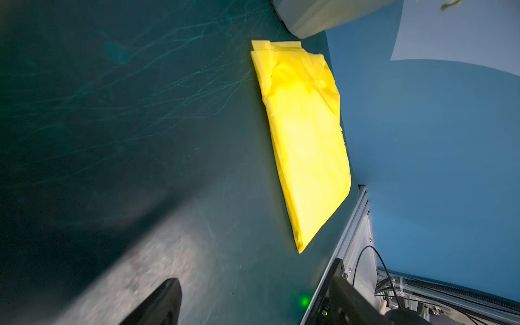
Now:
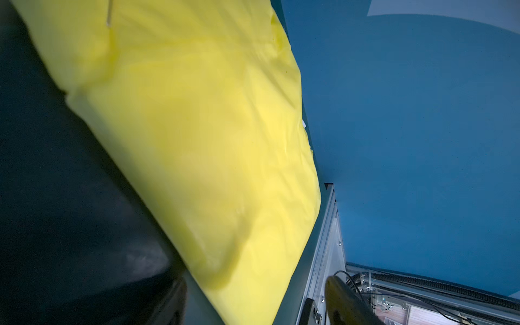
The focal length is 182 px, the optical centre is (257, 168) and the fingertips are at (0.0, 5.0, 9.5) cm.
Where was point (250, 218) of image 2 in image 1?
[308, 164]
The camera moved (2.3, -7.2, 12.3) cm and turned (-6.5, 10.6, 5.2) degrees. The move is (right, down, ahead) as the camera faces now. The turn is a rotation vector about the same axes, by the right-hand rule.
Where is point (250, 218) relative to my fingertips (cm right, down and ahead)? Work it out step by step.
Match in image 1: (308, 164)
Lens distortion: small
With the camera's turn undone = (308, 164) rotated by (6.5, -10.6, -5.2) degrees = (272, 141)
Shift in y = 141 - 218 = -77 px
Pixels from centre = 141 - 168 = -27 px
Depth = (focal length * move down - pixels from centre * move ahead) / shift = (182 * (-7.2) - (-27) * 12.3) / (-77) = (-1310.4 - (-332.1)) / (-77) = -978.3 / (-77) = 12.7 cm
Right of the camera: about -0.5 cm
Down from the camera: about 3.3 cm
From the fingertips = (right, down, depth) - fingertips = (-0.5, 3.3, 12.7) - (0.0, 5.0, 9.5) = (-0.5, -1.7, 3.2) cm
Between the fingers? no
